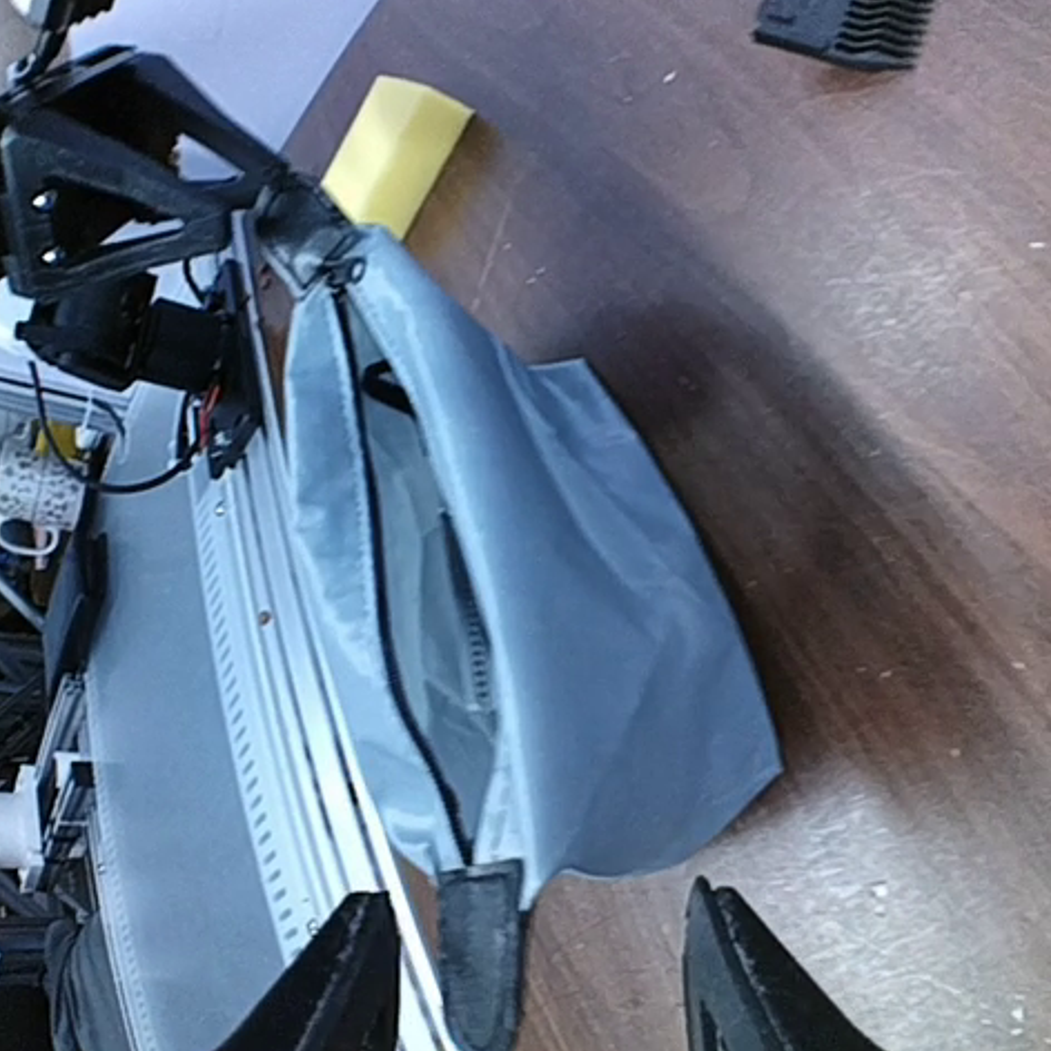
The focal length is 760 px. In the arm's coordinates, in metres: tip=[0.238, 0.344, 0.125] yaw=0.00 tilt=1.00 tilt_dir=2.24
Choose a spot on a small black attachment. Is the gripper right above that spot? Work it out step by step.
Small black attachment: pixel (865, 32)
Going straight down, the gripper lands at: (851, 830)
Error right in the image ≈ 0.056 m
Error up in the image ≈ 0.226 m
Image right, in the arm's axes = (cos(yaw), sin(yaw)) = (cos(0.00), sin(0.00)) = (1.000, 0.000)
Image up, in the arm's axes = (-sin(yaw), cos(yaw)) = (0.000, 1.000)
Move = error right × image right + error up × image up = 0.056 × (1.000, 0.000) + 0.226 × (0.000, 1.000) = (0.056, 0.226) m
New position = tip + move = (0.238, 0.344) + (0.056, 0.226) = (0.294, 0.570) m
Distance to move = √(0.056² + 0.226²) = 0.233 m
Lined up (within 0.02 m)? 0.233 ≥ 0.02, so no
